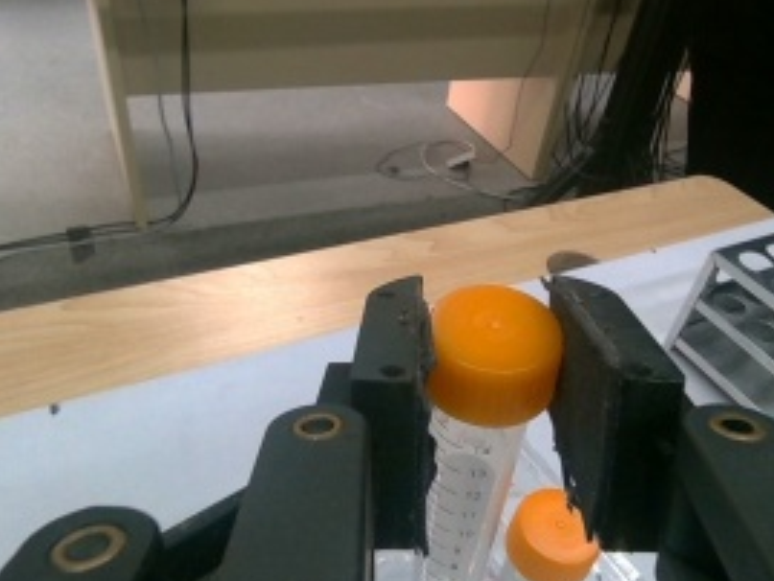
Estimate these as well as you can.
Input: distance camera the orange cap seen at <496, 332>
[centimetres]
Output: 10.3 cm
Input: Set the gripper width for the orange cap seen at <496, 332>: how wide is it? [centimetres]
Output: 2.0 cm
